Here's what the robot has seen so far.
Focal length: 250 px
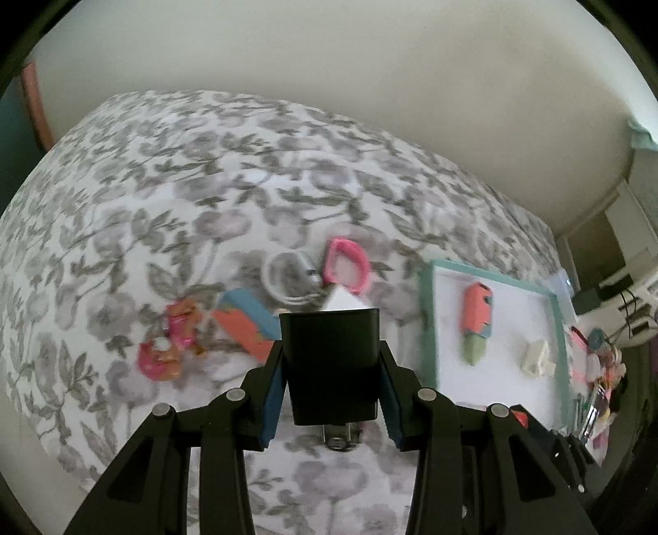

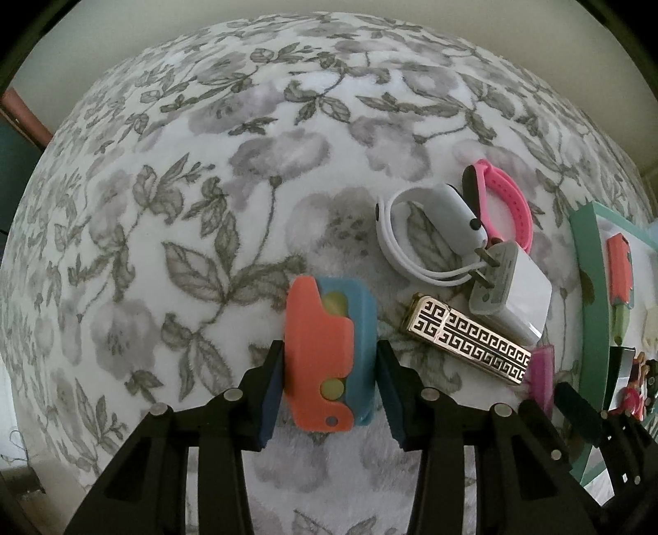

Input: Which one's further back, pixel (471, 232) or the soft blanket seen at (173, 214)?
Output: The soft blanket seen at (173, 214).
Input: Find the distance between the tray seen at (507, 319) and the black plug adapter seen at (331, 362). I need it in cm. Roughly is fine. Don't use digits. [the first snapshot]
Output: Thirty-two centimetres.
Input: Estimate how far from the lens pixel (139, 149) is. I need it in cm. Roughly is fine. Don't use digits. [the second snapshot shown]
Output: Fifteen centimetres.
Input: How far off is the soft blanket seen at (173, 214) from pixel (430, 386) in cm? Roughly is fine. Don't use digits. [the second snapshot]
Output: Nineteen centimetres.
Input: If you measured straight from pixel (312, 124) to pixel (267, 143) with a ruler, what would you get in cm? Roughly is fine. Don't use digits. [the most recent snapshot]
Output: Three centimetres.
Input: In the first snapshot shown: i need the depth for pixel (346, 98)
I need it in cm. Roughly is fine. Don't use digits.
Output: Forty centimetres.
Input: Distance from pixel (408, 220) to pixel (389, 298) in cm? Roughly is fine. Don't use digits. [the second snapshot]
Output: Five centimetres.
